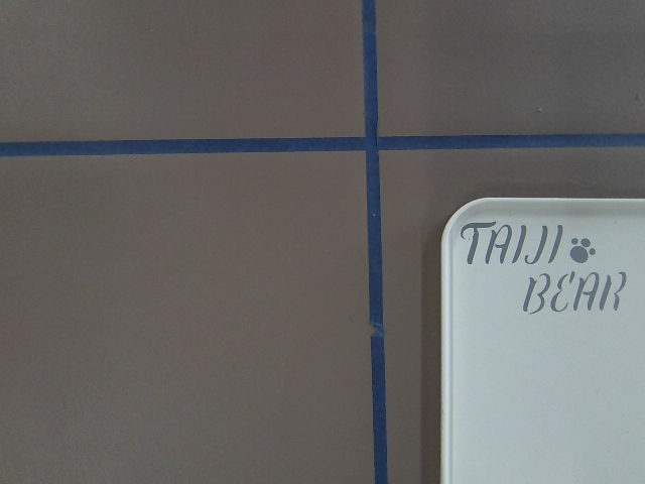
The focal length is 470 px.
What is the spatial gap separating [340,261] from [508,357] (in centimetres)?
14.5

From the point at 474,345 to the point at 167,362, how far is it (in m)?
0.22

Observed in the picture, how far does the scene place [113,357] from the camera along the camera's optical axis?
0.33 metres

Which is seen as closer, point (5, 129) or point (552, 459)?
point (5, 129)

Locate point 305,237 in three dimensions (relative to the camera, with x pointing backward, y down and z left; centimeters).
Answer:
(-34.1, -0.5, 1.3)

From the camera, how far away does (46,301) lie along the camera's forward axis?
1.084ft

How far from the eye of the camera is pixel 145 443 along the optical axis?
1.102 ft

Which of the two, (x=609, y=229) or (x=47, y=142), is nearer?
(x=47, y=142)

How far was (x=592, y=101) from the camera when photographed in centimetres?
35.4

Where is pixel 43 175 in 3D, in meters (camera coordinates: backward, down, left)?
(-0.329, -0.048, 0.197)

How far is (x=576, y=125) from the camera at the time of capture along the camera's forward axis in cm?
35.3

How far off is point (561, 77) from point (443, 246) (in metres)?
0.16

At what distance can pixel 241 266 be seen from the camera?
339mm

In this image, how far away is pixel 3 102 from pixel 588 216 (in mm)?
432

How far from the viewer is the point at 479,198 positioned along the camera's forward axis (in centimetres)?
34.9

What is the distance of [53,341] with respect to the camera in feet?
1.09

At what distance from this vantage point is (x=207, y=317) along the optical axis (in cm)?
33.8

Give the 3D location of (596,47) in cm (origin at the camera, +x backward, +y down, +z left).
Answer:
(-35.3, -14.9, -20.7)

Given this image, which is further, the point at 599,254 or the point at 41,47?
the point at 599,254

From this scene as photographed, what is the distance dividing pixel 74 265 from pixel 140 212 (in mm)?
60

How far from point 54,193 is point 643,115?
439 mm
